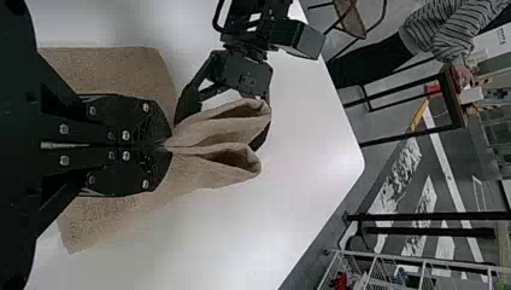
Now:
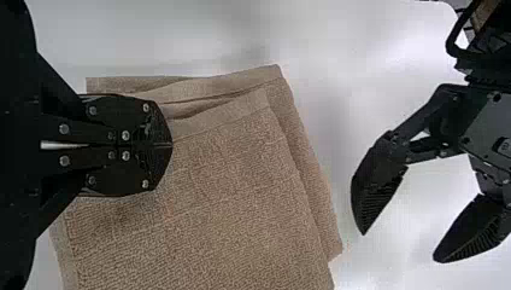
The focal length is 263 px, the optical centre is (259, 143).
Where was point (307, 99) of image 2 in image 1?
[179, 52]
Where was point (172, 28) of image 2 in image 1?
out of view
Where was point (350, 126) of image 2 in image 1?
hidden
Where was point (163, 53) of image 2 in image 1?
[59, 18]
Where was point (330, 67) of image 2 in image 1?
[194, 30]
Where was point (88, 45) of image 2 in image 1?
out of view
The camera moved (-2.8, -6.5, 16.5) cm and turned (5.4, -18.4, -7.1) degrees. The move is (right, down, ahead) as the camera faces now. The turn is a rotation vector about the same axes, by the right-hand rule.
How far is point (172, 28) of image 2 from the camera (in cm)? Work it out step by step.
Same point in image 1: out of view, so can't triangulate
Depth by eye ≈ 24.9 cm
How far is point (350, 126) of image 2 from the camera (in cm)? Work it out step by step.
Same point in image 1: hidden, so can't triangulate
Depth by eye ≈ 32.6 cm
